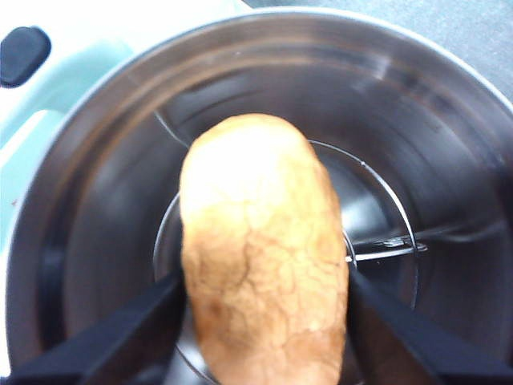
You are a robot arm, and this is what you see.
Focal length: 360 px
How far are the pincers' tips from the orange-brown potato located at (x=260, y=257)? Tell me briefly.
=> 31 mm away.
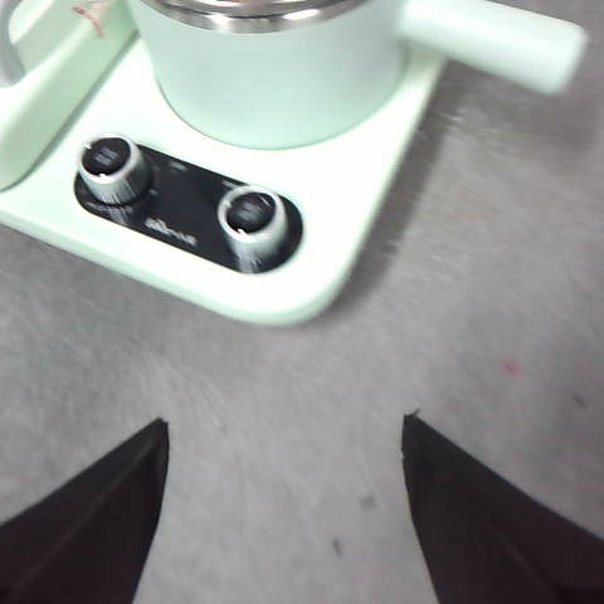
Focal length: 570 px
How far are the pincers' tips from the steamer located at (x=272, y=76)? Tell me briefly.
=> 199 mm away.
